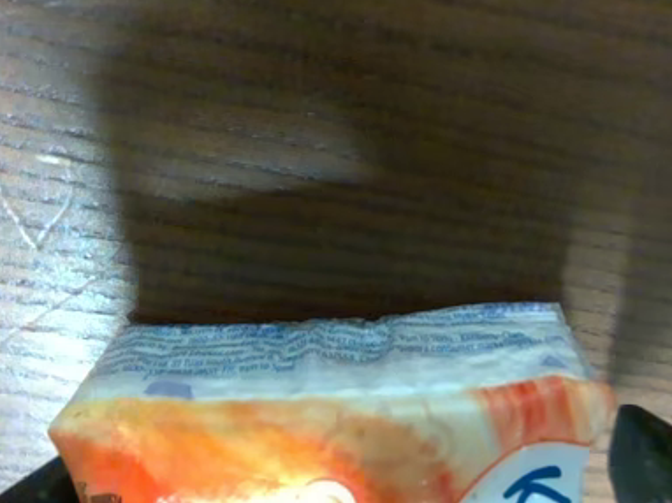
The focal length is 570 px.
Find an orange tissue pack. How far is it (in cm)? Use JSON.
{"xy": [331, 384], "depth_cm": 7.4}
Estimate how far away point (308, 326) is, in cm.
9.4
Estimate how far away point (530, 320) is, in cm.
8.8
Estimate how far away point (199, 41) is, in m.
0.076
